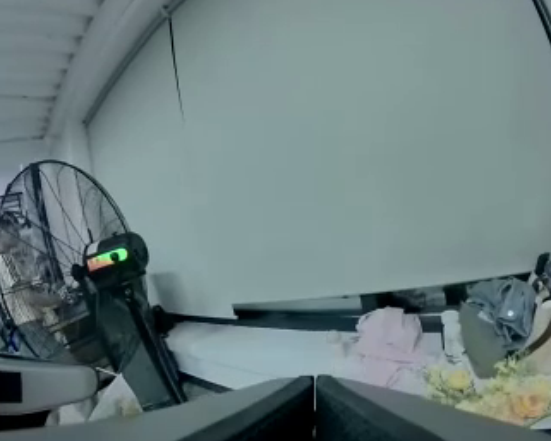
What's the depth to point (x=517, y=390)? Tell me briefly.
Its depth is about 19.1 cm.
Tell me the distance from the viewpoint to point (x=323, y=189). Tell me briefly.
The camera is 102.5 cm from point (x=323, y=189).
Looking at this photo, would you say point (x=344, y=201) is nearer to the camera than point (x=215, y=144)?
yes
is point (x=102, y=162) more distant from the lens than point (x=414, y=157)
yes
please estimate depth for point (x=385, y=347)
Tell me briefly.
Roughly 84.3 cm.
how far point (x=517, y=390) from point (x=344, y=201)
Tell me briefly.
That's roughly 83.8 cm.
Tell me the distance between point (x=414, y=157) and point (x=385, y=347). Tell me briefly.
Close to 71.0 cm.
